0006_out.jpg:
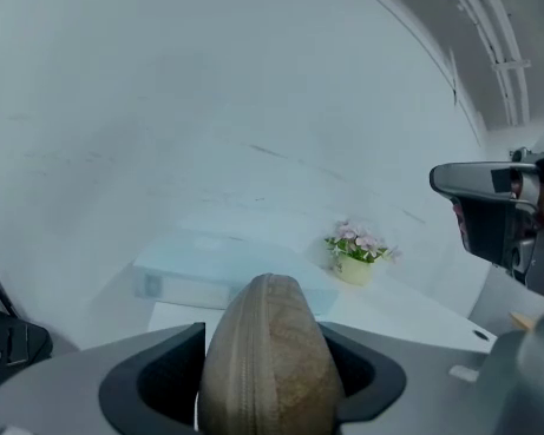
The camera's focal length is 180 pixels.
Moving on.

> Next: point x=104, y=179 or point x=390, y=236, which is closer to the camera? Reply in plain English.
Checking point x=104, y=179 against point x=390, y=236, the one with less depth is point x=104, y=179.
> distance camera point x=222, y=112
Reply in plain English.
The z-distance from the camera to point x=222, y=112 is 40.9 centimeters.
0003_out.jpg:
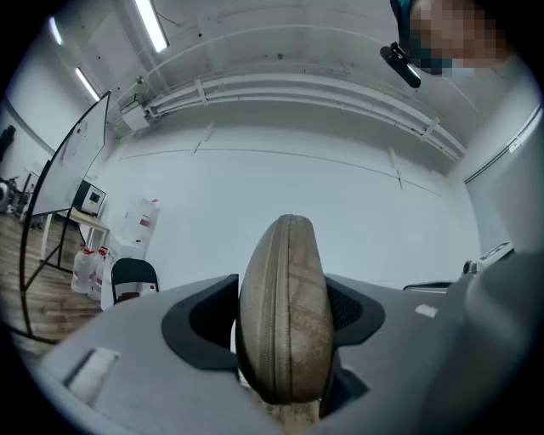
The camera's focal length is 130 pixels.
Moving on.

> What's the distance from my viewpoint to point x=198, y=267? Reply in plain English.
The estimated depth of point x=198, y=267 from the camera is 88.7 centimeters.
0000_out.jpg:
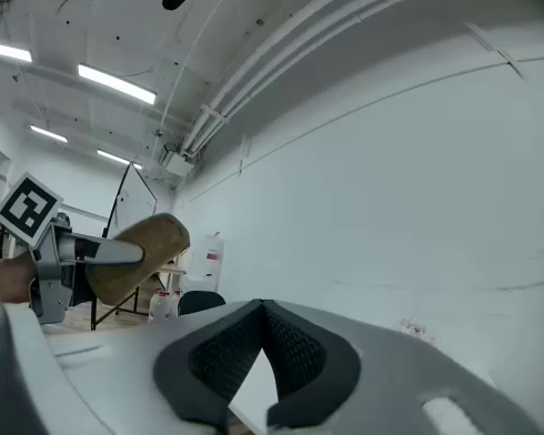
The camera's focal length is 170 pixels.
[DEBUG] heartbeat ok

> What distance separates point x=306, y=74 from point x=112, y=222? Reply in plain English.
Measured point to point, point x=306, y=74 and point x=112, y=222 are 231.9 centimeters apart.
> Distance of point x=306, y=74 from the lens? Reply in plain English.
The distance between the lens and point x=306, y=74 is 153.7 centimeters.
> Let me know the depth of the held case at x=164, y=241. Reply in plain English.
The distance from the camera to the held case at x=164, y=241 comes out to 21.1 centimeters.
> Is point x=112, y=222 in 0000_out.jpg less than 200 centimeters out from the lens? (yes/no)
Yes.
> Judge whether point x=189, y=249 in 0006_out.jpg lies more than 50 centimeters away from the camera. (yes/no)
No.
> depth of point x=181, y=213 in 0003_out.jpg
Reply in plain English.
The range from the camera to point x=181, y=213 in 0003_out.jpg is 106.5 centimeters.
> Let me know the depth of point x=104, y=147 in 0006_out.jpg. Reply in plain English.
Relative to the camera, point x=104, y=147 in 0006_out.jpg sits at a depth of 31.2 centimeters.
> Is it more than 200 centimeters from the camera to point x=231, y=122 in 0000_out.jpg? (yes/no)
Yes.
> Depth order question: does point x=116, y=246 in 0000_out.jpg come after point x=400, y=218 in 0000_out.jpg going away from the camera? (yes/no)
No.
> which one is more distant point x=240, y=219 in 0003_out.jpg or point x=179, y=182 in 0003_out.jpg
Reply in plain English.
Between point x=240, y=219 in 0003_out.jpg and point x=179, y=182 in 0003_out.jpg, the object deeper in the scene is point x=179, y=182 in 0003_out.jpg.
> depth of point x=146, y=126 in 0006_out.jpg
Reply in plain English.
Point x=146, y=126 in 0006_out.jpg has a depth from the camera of 34.5 centimeters.
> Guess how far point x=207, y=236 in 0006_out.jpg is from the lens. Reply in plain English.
The distance from the camera to point x=207, y=236 in 0006_out.jpg comes out to 40.8 centimeters.
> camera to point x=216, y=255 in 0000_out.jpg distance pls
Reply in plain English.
Relative to the camera, point x=216, y=255 in 0000_out.jpg sits at a depth of 165.2 centimeters.
